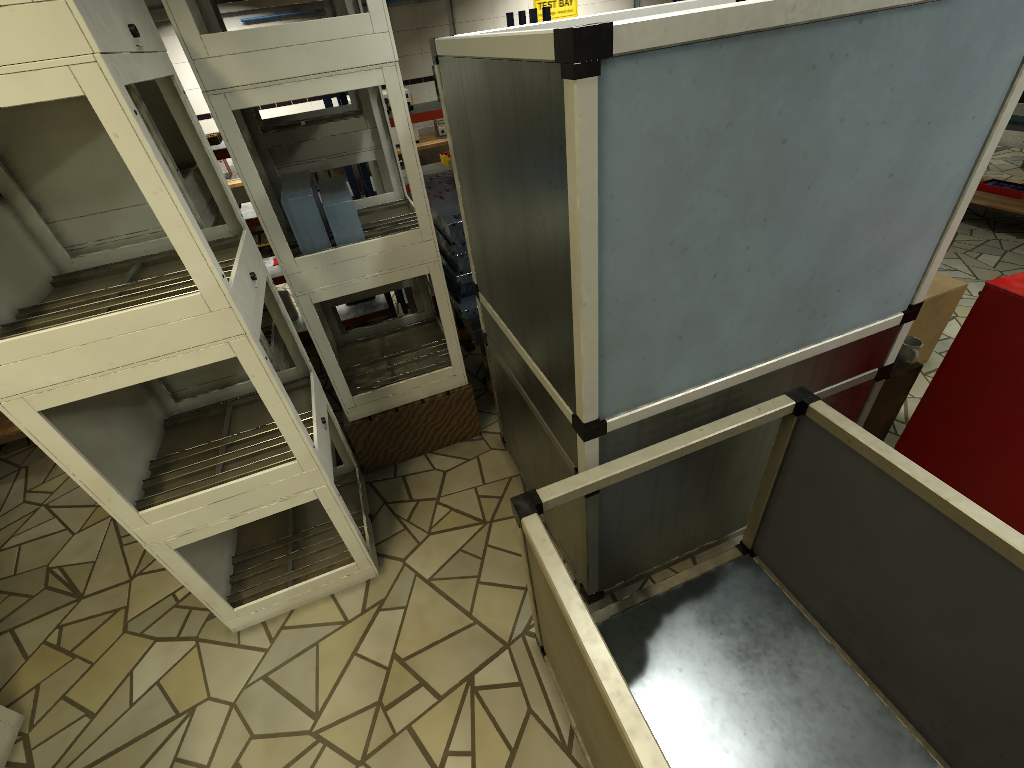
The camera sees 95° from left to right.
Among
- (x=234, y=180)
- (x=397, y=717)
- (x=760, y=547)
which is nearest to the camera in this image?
(x=397, y=717)

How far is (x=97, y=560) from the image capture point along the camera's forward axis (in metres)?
2.257

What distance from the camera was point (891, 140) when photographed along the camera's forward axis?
1.084 metres

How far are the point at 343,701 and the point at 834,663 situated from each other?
1673 millimetres

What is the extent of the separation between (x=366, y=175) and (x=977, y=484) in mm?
3477

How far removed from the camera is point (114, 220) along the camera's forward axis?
60.58 inches

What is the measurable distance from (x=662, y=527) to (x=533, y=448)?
569 mm

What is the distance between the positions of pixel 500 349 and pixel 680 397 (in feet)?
2.694

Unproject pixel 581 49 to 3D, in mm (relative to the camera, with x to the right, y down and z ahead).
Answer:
(109, -526, 735)

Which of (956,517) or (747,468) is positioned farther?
(747,468)

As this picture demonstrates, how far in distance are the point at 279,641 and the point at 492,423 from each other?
141.7 centimetres

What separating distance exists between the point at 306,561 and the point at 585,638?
153.7 centimetres

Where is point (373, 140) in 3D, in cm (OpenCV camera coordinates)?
(-68.1, -119.7, 229.7)

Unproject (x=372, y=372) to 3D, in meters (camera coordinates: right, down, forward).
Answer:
(-0.727, -0.060, 2.435)

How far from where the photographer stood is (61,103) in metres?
1.348

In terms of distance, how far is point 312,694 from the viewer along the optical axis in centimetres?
168.2

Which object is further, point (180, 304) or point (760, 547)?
point (760, 547)

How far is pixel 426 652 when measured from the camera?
175.1cm

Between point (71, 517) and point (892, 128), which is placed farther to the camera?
point (71, 517)

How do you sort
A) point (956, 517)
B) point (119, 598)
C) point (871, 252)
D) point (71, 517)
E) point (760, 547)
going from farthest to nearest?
1. point (71, 517)
2. point (119, 598)
3. point (760, 547)
4. point (871, 252)
5. point (956, 517)

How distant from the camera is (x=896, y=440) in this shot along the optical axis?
89.59 inches

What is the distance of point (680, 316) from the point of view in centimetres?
115.3

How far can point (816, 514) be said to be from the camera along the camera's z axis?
1486 millimetres
